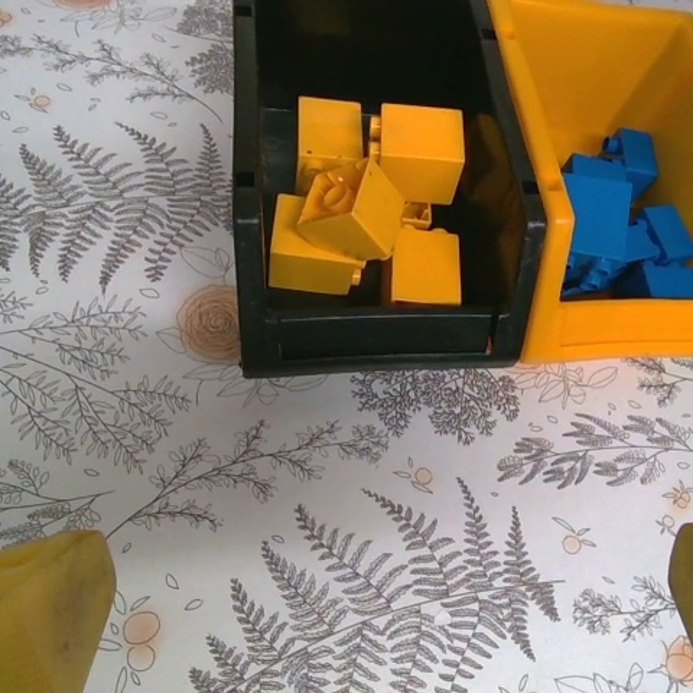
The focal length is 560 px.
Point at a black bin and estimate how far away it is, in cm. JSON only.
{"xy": [367, 51], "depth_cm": 28.9}
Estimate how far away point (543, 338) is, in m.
0.244
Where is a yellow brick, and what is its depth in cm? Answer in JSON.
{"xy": [299, 266], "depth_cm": 25.3}
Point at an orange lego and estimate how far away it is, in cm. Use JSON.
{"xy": [351, 215], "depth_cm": 22.4}
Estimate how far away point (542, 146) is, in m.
0.235
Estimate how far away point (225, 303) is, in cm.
26.7
